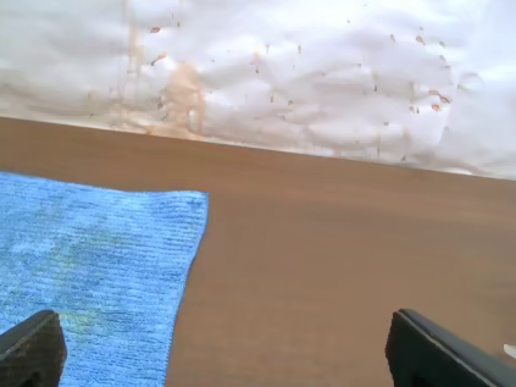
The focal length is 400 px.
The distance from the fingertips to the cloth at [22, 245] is 32.8 cm.
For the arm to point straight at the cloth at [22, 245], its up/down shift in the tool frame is 13.9 cm down.
